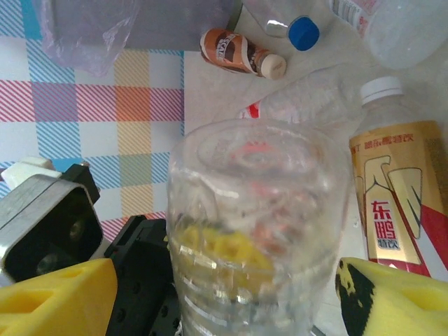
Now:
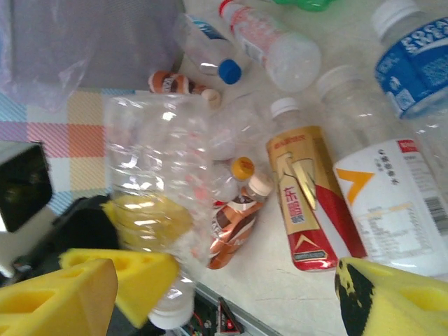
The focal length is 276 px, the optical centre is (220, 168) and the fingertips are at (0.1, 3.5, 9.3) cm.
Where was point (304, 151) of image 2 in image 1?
[409, 157]
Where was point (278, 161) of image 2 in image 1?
[368, 165]
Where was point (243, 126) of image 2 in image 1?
[319, 108]
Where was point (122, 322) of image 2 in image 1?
out of view
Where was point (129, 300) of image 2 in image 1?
out of view
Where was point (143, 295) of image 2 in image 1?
out of view
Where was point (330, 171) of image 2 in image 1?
[445, 187]
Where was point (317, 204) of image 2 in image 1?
[421, 230]
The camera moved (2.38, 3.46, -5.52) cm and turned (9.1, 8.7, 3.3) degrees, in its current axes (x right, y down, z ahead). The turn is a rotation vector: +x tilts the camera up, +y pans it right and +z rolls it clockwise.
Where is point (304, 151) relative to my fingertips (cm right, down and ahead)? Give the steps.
Same point in image 1: (409, 157)
Lens distortion: small
With the camera's turn undone = (409, 157) rotated by (-9.1, -8.7, -3.3) degrees = (354, 191)
Disparity in x = 354 - 304 = 50 px
Pixels from centre = 354 - 220 = 134 px
Depth = (focal length × move right - pixels from centre × move ahead) / disparity = (276 × 2.38 - 134 × (-5.52)) / 50 = (656.88 - (-739.68)) / 50 = 1396.56 / 50 = 27.9 cm
Right of the camera = (x - centre x) × depth / focal length = (304 - 220) × 27.9 / 276 = 8.5 cm
Down from the camera = (y - centre y) × depth / focal length = (151 - 168) × 27.9 / 276 = -1.7 cm
From the fingertips = (right, down, depth) - fingertips = (8.5, -1.7, 27.9) - (0.1, 3.5, 9.3) = (8.4, -5.2, 18.6) cm
Would the fingertips close on that exact spot? no
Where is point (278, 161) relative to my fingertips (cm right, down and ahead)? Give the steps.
Same point in image 1: (368, 165)
Lens distortion: small
With the camera's turn undone = (368, 165) rotated by (-9.1, -8.7, -3.3) degrees = (320, 201)
Disparity in x = 320 - 278 = 42 px
Pixels from centre = 320 - 220 = 100 px
Depth = (focal length × move right - pixels from centre × move ahead) / disparity = (276 × 2.38 - 100 × (-5.52)) / 42 = (656.88 - (-552)) / 42 = 1208.88 / 42 = 28.8 cm
Right of the camera = (x - centre x) × depth / focal length = (278 - 220) × 28.8 / 276 = 6.1 cm
Down from the camera = (y - centre y) × depth / focal length = (161 - 168) × 28.8 / 276 = -0.7 cm
From the fingertips = (right, down, depth) - fingertips = (6.1, -0.7, 28.8) - (0.1, 3.5, 9.3) = (6.0, -4.2, 19.5) cm
Would the fingertips close on that exact spot? no
